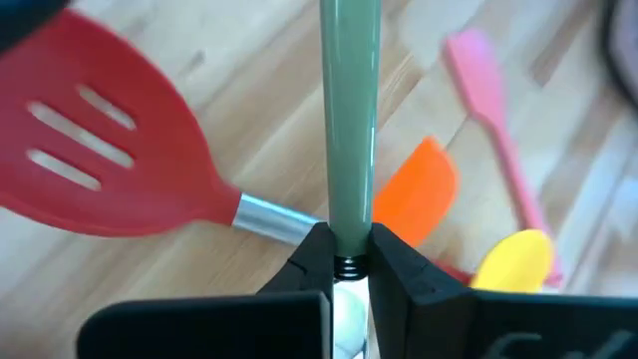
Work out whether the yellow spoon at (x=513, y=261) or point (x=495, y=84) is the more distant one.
Point (x=495, y=84)
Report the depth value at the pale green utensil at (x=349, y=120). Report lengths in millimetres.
Approx. 80 mm
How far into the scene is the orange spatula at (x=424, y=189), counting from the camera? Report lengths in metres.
Approx. 0.164 m
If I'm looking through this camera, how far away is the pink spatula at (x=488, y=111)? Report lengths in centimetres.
Approx. 23.1 cm
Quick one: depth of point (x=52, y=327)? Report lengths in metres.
Approx. 0.129 m
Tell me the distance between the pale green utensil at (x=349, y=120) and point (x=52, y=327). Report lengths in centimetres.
Approx. 14.5 cm
